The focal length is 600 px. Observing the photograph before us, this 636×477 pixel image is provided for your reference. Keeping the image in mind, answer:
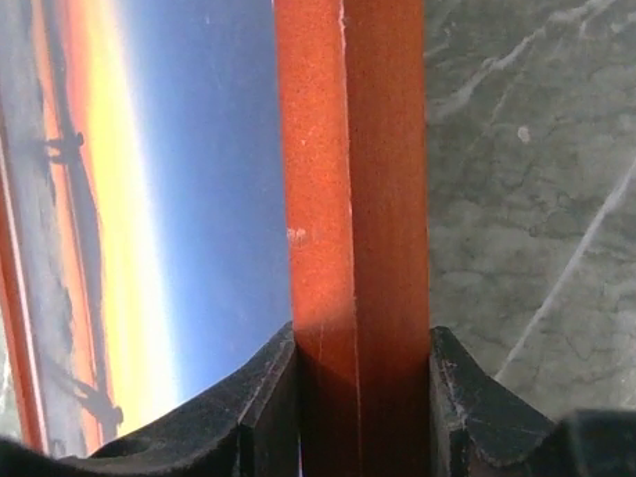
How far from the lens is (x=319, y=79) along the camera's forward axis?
118mm

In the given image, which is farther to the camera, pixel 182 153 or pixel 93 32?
pixel 93 32

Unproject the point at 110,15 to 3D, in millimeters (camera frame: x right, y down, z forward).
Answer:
(-90, -97, 281)

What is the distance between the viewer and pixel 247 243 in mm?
249

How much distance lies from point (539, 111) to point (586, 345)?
0.248 feet

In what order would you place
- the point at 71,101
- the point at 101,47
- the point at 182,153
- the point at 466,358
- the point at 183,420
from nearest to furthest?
the point at 183,420
the point at 466,358
the point at 182,153
the point at 101,47
the point at 71,101

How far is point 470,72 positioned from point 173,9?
0.127 meters

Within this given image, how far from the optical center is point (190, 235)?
0.893 ft

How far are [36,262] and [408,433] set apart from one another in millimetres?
303

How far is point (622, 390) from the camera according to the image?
176 millimetres

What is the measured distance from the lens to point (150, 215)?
0.948 feet

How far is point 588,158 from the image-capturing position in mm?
173

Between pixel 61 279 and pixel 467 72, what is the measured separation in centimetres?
25.9

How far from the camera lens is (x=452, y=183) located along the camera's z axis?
0.203 meters

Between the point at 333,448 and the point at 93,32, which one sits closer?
the point at 333,448

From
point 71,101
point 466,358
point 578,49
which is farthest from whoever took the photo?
point 71,101

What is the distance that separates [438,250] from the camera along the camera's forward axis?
21.1cm

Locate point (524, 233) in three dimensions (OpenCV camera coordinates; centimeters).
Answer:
(6.7, -0.2, 18.9)

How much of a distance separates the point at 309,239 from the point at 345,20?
42mm

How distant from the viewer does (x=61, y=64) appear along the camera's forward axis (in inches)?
12.31

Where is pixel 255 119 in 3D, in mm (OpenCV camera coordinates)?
(-23, -45, 235)

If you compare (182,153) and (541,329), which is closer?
(541,329)

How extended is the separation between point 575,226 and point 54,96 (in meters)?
0.262
